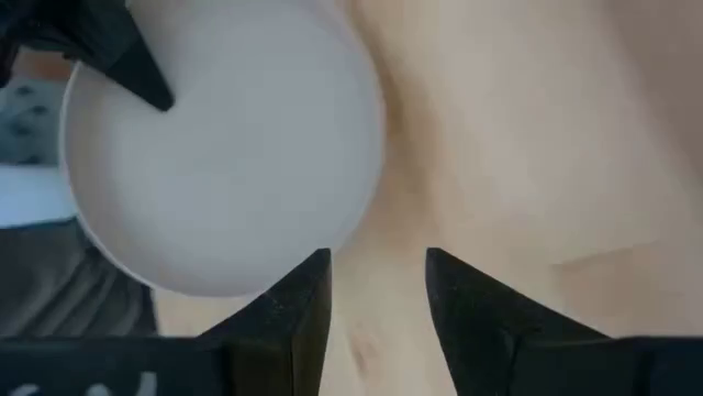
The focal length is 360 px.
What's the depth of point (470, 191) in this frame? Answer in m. About 0.204 meters.
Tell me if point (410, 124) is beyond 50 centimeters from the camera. Nope.
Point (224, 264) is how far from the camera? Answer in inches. About 8.5 inches.
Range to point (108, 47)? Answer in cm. About 19.3 centimeters.
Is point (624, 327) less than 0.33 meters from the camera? Yep.
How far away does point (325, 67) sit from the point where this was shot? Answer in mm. About 205 millimeters.
